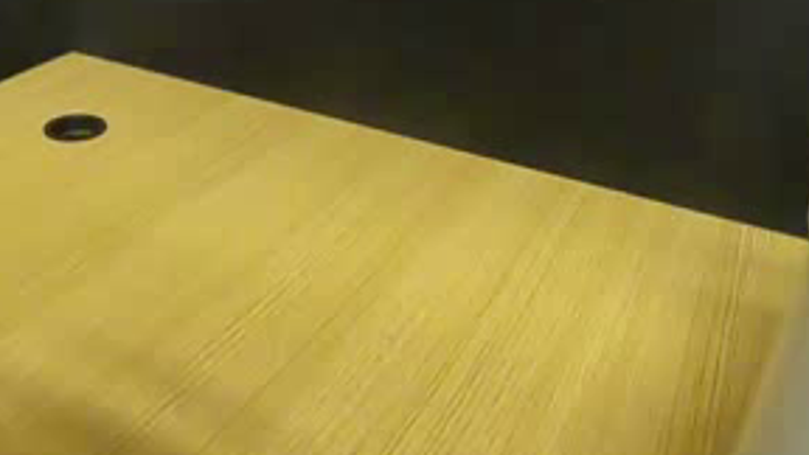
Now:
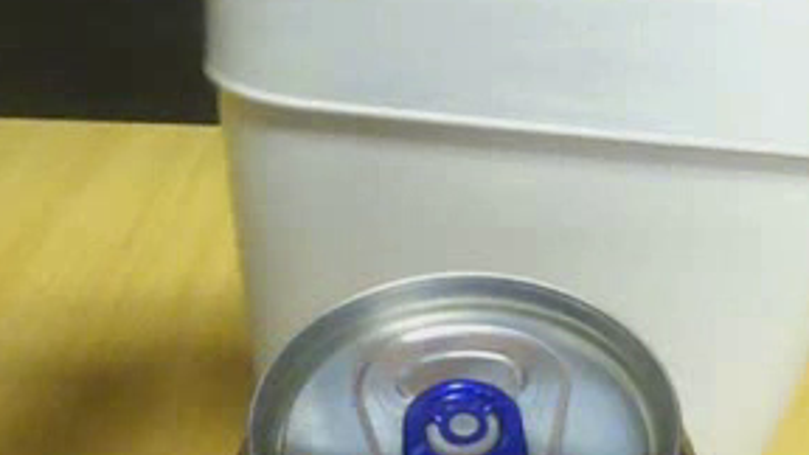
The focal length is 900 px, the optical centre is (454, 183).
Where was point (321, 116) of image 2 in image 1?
out of view
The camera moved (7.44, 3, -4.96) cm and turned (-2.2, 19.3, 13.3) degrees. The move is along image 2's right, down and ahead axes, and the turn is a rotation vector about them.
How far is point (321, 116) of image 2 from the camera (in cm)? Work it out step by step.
Same point in image 1: out of view, so can't triangulate
Depth by eye ≈ 21.7 cm
